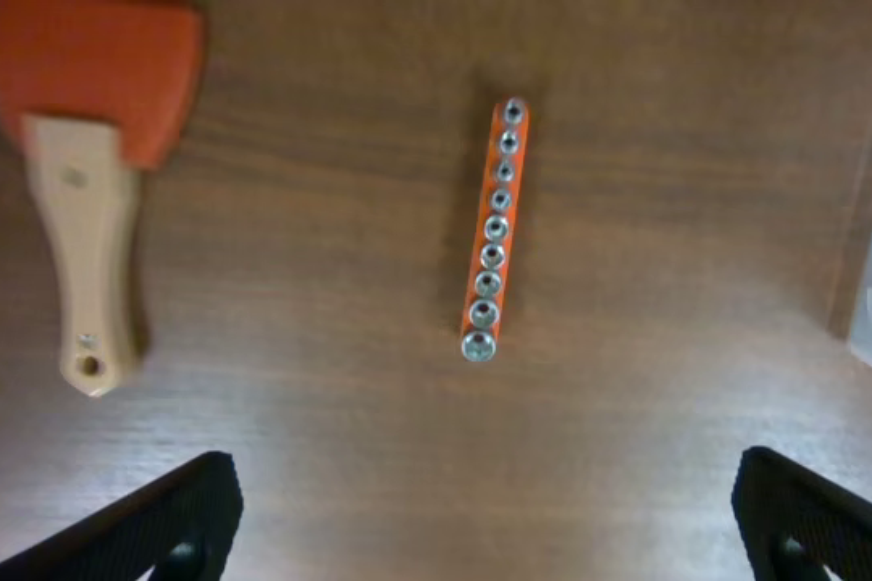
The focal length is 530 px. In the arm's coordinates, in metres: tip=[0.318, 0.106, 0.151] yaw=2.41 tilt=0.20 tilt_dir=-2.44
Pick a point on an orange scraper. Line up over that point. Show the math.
Orange scraper: at (86, 63)
Where the gripper would land: (480, 280)
Error right in the image: about -0.169 m
Error up in the image: about 0.092 m
Image right, in the arm's axes = (cos(yaw), sin(yaw)) = (cos(2.41), sin(2.41)) = (-0.744, 0.668)
Image up, in the arm's axes = (-sin(yaw), cos(yaw)) = (-0.668, -0.744)
Move = error right * image right + error up * image up = -0.169 * (-0.744, 0.668) + 0.092 * (-0.668, -0.744) = (0.064, -0.181) m
Goal = tip + move = (0.318, 0.106) + (0.064, -0.181) = (0.382, -0.075) m
Distance to move = sqrt(0.064^2 + (-0.181)^2) = 0.192 m
Lined up already (within 0.02 m)? 0.192 >= 0.02, so no
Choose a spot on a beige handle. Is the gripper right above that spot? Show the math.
Beige handle: at (81, 178)
Where the gripper would land: (480, 280)
Error right in the image: about -0.173 m
Error up in the image: about 0.045 m
Image right, in the arm's axes = (cos(yaw), sin(yaw)) = (cos(2.41), sin(2.41)) = (-0.744, 0.668)
Image up, in the arm's axes = (-sin(yaw), cos(yaw)) = (-0.668, -0.744)
Move = error right * image right + error up * image up = -0.173 * (-0.744, 0.668) + 0.045 * (-0.668, -0.744) = (0.099, -0.149) m
Goal = tip + move = (0.318, 0.106) + (0.099, -0.149) = (0.417, -0.043) m
Distance to move = sqrt(0.099^2 + (-0.149)^2) = 0.179 m
Lined up (within 0.02 m)? 0.179 >= 0.02, so no
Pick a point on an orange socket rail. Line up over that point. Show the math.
Orange socket rail: at (509, 134)
Where the gripper would land: (480, 280)
Error right in the image: about 0.012 m
Error up in the image: about 0.065 m
Image right, in the arm's axes = (cos(yaw), sin(yaw)) = (cos(2.41), sin(2.41)) = (-0.744, 0.668)
Image up, in the arm's axes = (-sin(yaw), cos(yaw)) = (-0.668, -0.744)
Move = error right * image right + error up * image up = 0.012 * (-0.744, 0.668) + 0.065 * (-0.668, -0.744) = (-0.052, -0.040) m
Goal = tip + move = (0.318, 0.106) + (-0.052, -0.040) = (0.266, 0.066) m
Distance to move = sqrt((-0.052)^2 + (-0.040)^2) = 0.066 m
Lined up already (within 0.02 m)? 0.066 >= 0.02, so no
